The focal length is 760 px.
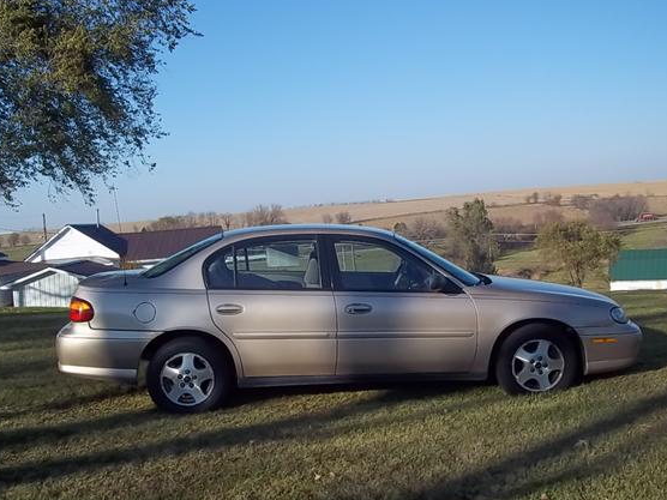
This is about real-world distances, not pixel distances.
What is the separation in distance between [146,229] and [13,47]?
381 inches

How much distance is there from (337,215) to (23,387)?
756 centimetres

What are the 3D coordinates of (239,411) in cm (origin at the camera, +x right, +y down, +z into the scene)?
(-72, 123, 580)

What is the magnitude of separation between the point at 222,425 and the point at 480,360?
6.79 ft

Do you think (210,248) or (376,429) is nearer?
(376,429)

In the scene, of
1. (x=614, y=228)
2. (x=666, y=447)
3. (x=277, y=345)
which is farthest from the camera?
(x=614, y=228)

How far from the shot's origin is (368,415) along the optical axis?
5548 millimetres

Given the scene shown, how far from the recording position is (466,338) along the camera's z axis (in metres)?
5.96

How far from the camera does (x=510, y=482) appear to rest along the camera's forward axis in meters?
4.05

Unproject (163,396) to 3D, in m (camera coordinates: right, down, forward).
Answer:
(-1.30, 1.12, 5.82)

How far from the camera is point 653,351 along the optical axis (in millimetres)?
7854

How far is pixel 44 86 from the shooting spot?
9.80 meters

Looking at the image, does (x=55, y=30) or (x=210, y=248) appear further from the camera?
(x=55, y=30)

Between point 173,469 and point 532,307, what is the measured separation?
3.10 metres

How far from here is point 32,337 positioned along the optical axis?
1135cm

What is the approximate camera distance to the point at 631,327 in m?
6.34

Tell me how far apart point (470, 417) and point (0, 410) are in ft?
12.6

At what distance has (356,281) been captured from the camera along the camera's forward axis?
6.14 meters

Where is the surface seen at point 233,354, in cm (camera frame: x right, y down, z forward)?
(-77, 81, 588)

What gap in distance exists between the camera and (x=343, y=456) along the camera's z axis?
459 centimetres

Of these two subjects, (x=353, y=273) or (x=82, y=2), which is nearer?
(x=353, y=273)

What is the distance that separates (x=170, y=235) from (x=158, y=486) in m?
15.7

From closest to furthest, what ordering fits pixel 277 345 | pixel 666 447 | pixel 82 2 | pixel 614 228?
pixel 666 447 < pixel 277 345 < pixel 82 2 < pixel 614 228
